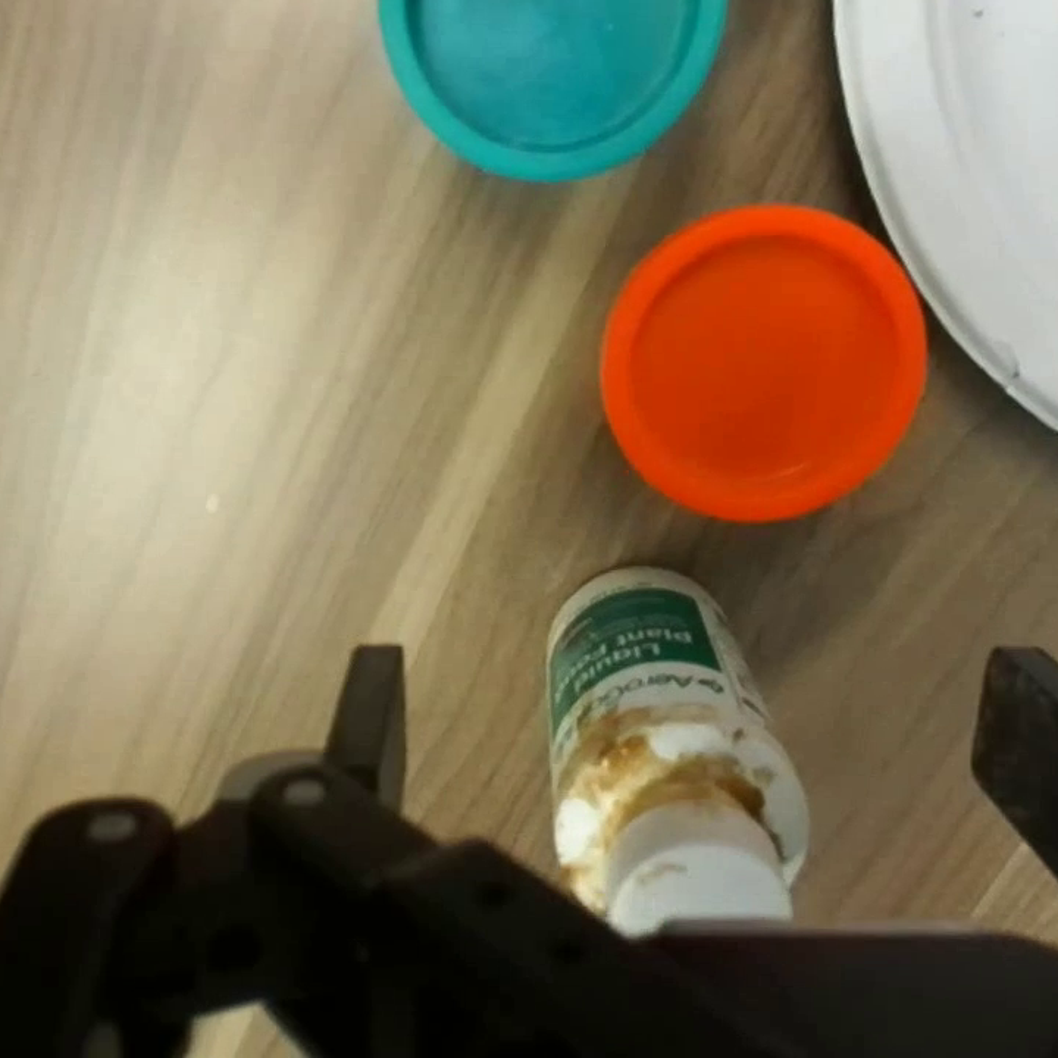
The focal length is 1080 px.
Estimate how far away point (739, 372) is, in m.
0.18
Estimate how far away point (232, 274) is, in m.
0.22
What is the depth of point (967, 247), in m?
0.20
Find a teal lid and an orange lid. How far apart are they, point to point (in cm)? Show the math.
Teal lid: at (554, 74), depth ≈ 16.5 cm
Orange lid: at (764, 363), depth ≈ 17.6 cm
Offset in the image plane ≈ 5.5 cm
Depth offset = 17.6 - 16.5 = 1.1 cm
Straight-line distance = √(offset in the image plane² + depth offset²) = √(5.5² + 1.1²) = 5.6 cm
